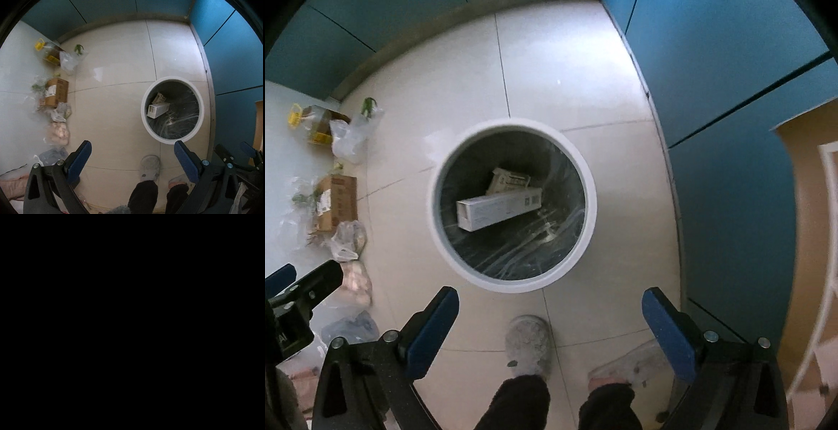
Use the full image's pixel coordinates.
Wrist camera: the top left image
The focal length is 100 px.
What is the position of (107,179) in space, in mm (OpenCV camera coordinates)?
(-198, 549, 653)

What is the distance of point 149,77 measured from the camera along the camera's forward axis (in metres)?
0.600

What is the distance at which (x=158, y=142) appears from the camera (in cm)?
60.3

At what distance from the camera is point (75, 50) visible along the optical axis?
657 millimetres

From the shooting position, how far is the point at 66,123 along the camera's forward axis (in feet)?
2.232

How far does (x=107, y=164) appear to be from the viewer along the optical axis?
2.123ft

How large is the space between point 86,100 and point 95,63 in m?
0.277

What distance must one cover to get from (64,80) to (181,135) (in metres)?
0.835

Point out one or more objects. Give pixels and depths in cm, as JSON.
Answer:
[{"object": "tiled floor", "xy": [115, 69], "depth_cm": 62.5}, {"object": "cardboard box", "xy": [57, 92], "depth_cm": 55.0}]

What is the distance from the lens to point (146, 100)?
35.8cm

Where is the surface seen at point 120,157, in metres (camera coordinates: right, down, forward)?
(-0.078, 0.320, 0.634)

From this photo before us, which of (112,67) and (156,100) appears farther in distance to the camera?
(112,67)

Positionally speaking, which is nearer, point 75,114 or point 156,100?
point 156,100

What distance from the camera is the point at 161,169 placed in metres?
0.603

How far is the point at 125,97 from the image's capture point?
620mm

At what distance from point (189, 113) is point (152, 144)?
316 mm

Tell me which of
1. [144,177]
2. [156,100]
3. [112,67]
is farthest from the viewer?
[112,67]

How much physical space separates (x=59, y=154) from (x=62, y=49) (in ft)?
2.912
